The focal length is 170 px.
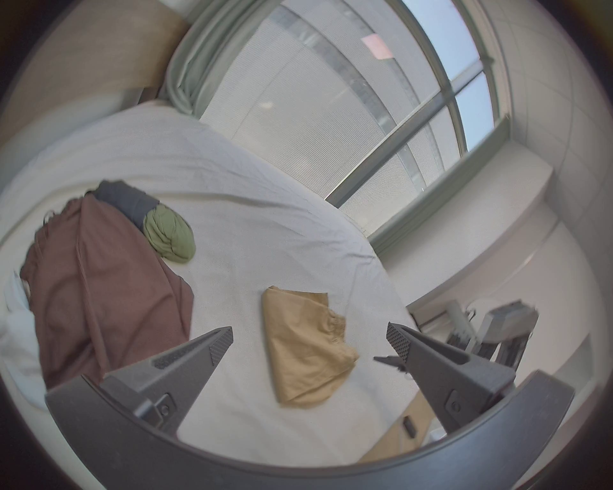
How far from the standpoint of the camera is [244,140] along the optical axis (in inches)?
40.43

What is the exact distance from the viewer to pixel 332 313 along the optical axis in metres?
0.443

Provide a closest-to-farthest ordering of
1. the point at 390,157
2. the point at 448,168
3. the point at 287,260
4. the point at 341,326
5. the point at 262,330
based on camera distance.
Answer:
the point at 262,330, the point at 341,326, the point at 287,260, the point at 390,157, the point at 448,168

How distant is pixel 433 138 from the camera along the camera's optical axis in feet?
3.878

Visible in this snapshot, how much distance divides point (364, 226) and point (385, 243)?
0.395 metres

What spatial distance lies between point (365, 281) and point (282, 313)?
2.057 ft

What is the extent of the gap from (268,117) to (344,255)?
1054 millimetres

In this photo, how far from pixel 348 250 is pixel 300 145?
88.1cm

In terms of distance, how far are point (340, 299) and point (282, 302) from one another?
29.5 cm

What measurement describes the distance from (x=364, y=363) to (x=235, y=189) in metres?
0.743

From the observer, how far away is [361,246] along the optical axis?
126.4 cm

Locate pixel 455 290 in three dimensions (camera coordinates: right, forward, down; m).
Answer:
(2.116, 1.806, 0.654)

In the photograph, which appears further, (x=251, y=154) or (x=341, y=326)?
(x=251, y=154)

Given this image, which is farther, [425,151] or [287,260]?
[425,151]

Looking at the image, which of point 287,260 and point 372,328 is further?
point 372,328

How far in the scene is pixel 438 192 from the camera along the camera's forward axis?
1.518 m

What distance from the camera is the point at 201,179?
46.4 centimetres

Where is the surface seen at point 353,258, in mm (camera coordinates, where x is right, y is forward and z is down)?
(276, 941, 81)

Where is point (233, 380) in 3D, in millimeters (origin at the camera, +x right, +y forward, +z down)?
(-123, 215, 229)

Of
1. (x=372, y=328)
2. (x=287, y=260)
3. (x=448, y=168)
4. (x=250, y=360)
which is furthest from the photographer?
(x=448, y=168)

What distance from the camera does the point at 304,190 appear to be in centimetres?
117.7

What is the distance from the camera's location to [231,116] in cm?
88.0

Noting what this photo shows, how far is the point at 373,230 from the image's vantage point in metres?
1.912
